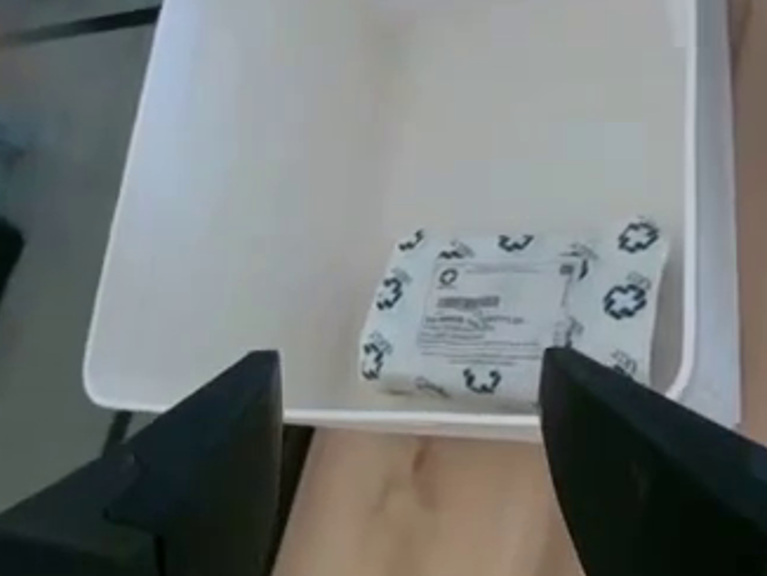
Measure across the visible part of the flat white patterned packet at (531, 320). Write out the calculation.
Real size ~ 18.4 cm
Opposite edges: (360, 332), (656, 312)
Size in pixels = sqrt((656 - 360)**2 + (332 - 312)**2) = 297 px
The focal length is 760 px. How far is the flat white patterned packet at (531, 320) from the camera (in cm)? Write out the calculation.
Depth = focal length * real size / size in pixels = 760 * 18.4 / 297 = 47.1 cm
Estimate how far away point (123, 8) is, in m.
2.794
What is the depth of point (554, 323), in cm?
43.2
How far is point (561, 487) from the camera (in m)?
0.097
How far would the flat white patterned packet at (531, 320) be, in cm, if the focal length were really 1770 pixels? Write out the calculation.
Depth = focal length * real size / size in pixels = 1770 * 18.4 / 297 = 109.7 cm
